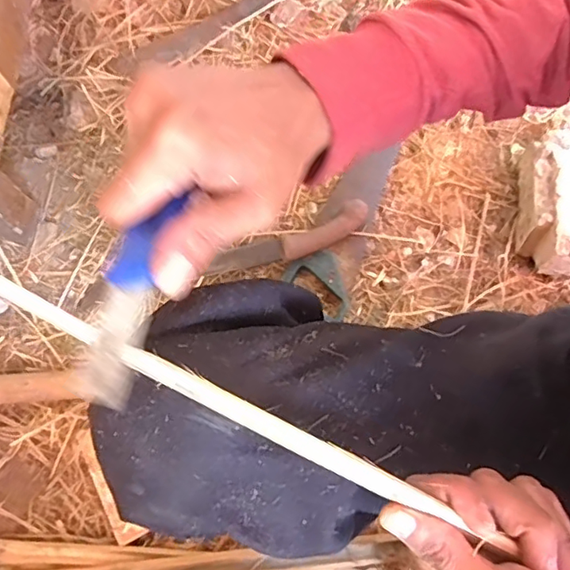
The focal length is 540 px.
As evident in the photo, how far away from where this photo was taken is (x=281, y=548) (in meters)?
0.286

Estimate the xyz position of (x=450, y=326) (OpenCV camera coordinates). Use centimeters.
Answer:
(11.6, 2.9, 37.8)

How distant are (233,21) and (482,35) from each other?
68.0 centimetres

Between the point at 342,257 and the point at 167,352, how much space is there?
55.8 centimetres

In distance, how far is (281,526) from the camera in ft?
0.905

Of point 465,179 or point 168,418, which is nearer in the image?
point 168,418

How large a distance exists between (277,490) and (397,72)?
21.7 cm

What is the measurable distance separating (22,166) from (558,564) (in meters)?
0.879

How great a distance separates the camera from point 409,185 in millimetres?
817

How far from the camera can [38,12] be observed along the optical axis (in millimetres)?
949

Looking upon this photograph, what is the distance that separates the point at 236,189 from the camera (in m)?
0.240

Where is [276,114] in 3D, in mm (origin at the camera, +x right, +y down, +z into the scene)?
(-4, -80, 255)

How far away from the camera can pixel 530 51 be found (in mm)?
302

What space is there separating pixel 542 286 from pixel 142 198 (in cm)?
70.1

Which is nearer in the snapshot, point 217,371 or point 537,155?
point 217,371

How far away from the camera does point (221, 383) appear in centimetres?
24.6

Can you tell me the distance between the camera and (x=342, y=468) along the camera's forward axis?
9.59 inches

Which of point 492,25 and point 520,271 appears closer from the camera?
point 492,25

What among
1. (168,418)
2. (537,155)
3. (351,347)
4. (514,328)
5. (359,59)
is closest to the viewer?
(168,418)

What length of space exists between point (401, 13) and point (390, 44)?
2.4cm

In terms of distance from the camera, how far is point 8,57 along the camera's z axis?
706mm

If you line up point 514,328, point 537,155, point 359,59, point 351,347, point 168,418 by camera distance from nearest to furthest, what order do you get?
point 168,418 < point 359,59 < point 351,347 < point 514,328 < point 537,155

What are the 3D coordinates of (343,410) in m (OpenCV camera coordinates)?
(0.030, 0.065, 0.279)
